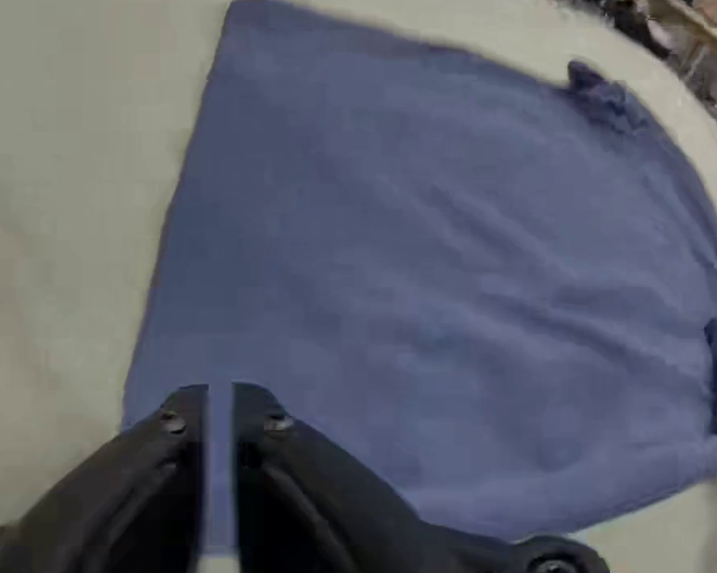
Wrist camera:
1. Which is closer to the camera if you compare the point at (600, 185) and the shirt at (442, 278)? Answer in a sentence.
The shirt at (442, 278) sits closer.
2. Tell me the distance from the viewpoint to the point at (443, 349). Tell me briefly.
Looks like 0.249 m.
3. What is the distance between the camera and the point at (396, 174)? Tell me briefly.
Close to 0.315 m.
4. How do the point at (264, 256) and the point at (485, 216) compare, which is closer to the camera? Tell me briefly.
The point at (264, 256), by the look of it.
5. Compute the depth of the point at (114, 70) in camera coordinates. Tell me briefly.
0.265 m from the camera.
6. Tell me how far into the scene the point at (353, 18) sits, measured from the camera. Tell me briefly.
Looks like 0.450 m.
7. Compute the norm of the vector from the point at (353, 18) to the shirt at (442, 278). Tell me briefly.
Roughly 0.335 m in a straight line.
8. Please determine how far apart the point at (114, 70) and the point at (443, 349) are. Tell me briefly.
0.283 m
